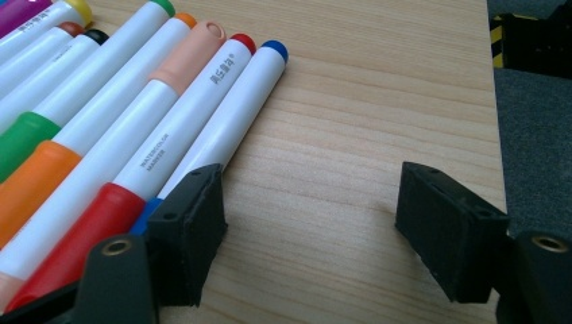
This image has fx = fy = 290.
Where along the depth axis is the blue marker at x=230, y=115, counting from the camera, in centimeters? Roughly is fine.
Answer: Around 11 centimeters
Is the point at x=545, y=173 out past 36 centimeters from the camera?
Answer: Yes
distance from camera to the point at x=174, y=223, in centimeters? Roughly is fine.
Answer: Around 6 centimeters
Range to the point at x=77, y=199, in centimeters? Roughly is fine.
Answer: Around 9 centimeters
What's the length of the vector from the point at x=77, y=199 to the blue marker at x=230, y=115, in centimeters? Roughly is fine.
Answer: Around 6 centimeters
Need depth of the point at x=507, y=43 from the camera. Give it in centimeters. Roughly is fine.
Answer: Around 111 centimeters
